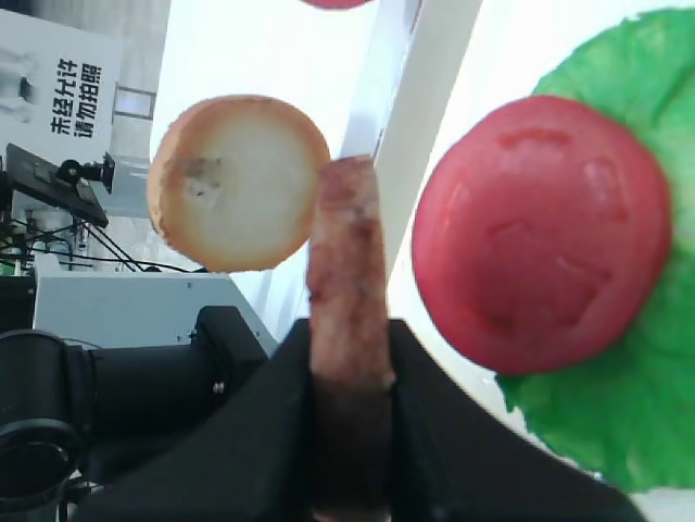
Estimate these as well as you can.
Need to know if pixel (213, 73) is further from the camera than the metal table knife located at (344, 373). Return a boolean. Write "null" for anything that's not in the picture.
null

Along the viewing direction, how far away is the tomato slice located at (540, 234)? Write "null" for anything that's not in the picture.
about 15.6 centimetres

